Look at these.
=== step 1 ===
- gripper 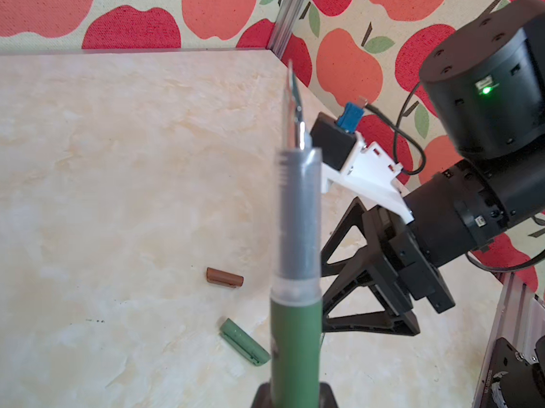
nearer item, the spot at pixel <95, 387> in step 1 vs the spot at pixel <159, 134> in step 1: The spot at pixel <95, 387> in step 1.
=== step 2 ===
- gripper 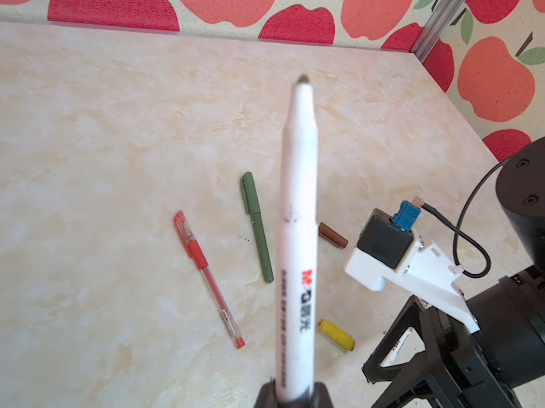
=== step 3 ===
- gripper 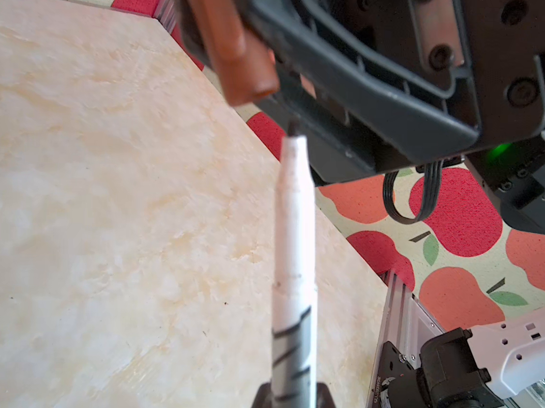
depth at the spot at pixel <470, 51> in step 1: 0.164 m.
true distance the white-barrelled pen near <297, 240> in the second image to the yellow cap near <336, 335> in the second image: 0.303 m.
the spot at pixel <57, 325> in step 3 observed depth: 0.265 m.
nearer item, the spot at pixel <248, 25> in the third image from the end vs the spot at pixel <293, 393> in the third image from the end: The spot at pixel <293, 393> in the third image from the end.
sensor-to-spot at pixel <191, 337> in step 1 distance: 0.319 m.
